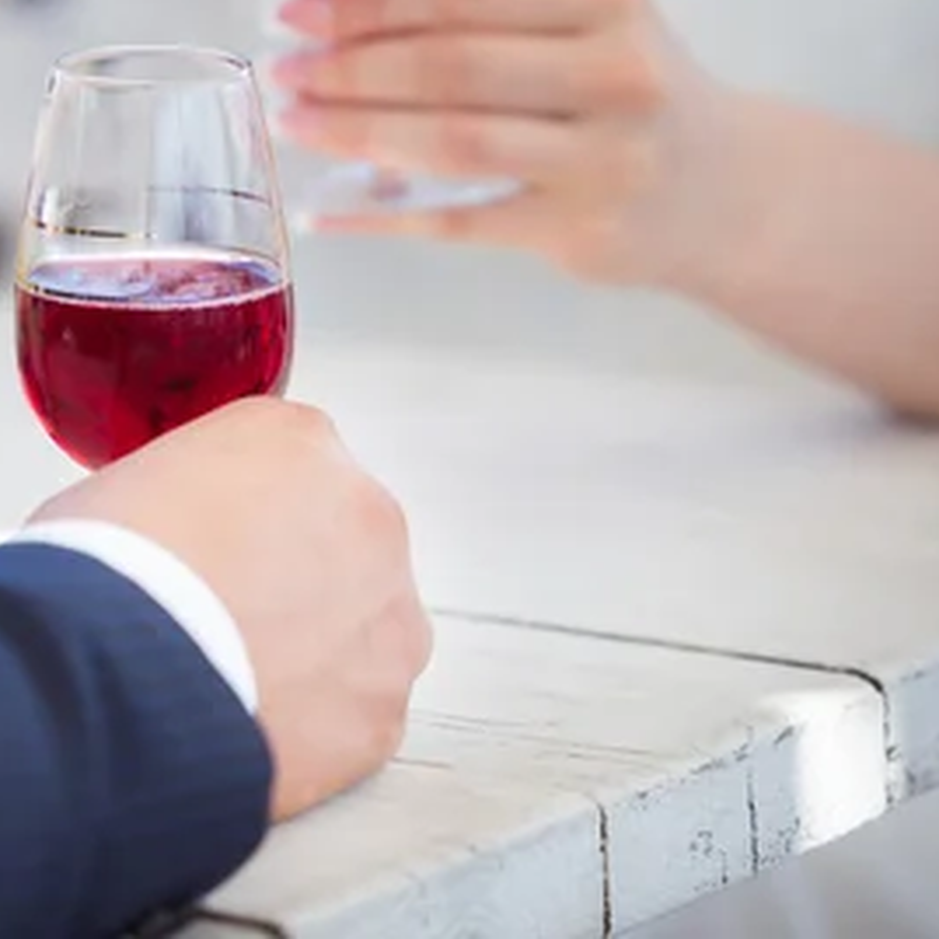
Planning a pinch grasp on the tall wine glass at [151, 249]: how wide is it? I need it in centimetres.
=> 6.5 cm wide.
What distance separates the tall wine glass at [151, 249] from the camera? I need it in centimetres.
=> I'd estimate 108.2 cm.
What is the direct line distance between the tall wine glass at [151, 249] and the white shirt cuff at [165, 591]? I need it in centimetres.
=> Approximately 12.0 cm.
